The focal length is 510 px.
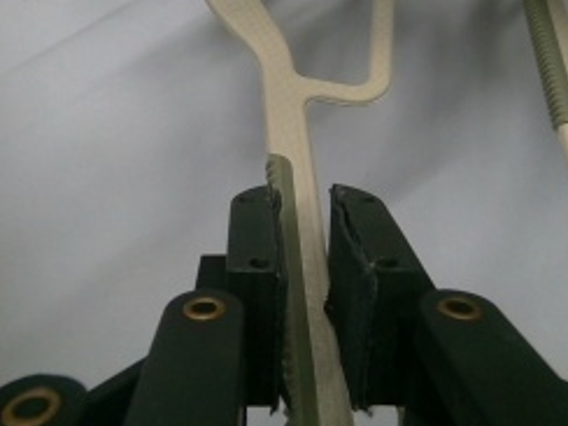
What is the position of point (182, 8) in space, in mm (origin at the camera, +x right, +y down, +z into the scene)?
(-47, -95, 230)

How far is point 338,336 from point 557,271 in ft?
0.341

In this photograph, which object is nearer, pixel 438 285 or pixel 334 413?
pixel 334 413

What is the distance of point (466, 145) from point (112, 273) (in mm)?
134

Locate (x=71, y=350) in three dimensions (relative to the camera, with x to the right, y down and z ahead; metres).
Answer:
(-0.071, 0.045, 0.164)

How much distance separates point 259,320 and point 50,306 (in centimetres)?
12.1

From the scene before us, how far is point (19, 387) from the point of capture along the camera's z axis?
58 millimetres

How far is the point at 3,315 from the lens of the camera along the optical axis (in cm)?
17.1

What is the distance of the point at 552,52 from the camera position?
123mm

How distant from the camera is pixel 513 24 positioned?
0.209 metres

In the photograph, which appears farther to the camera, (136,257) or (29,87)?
(29,87)

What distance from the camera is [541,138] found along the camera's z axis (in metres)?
0.184

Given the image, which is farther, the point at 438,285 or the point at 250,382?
the point at 438,285

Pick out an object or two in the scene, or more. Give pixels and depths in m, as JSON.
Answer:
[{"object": "table", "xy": [112, 152], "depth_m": 0.198}]

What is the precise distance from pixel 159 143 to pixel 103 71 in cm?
5.0

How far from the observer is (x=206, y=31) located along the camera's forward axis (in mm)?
222

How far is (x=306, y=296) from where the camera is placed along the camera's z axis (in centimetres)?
9.3

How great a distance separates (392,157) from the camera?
0.186 metres
